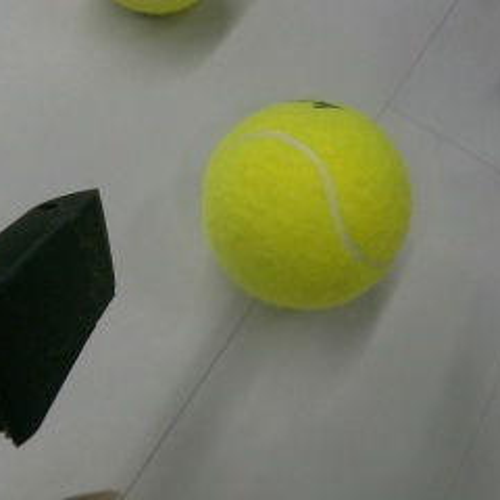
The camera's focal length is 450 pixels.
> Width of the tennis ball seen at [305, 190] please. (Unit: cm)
6.1
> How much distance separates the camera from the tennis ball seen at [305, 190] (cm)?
11.6
